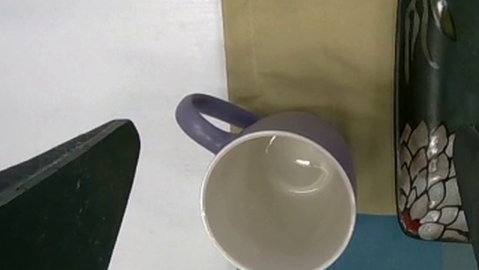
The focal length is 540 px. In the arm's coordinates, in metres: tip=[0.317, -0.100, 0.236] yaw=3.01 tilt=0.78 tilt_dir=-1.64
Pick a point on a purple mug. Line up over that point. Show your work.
Purple mug: at (280, 199)
Where the gripper would land: (328, 63)
Gap right in the picture ≈ -0.031 m
Gap up in the picture ≈ -0.090 m
Picture right, in the arm's axes = (cos(yaw), sin(yaw)) = (cos(3.01), sin(3.01)) = (-0.991, 0.131)
Picture up, in the arm's axes = (-sin(yaw), cos(yaw)) = (-0.131, -0.991)
Move = gap right × picture right + gap up × picture up = -0.031 × (-0.991, 0.131) + (-0.090) × (-0.131, -0.991) = (0.043, 0.085) m
New position = tip + move = (0.317, -0.100) + (0.043, 0.085) = (0.360, -0.015) m
Distance to move = √(0.043² + 0.085²) = 0.095 m
Lined up before moving (within 0.02 m)? 0.095 ≥ 0.02, so no
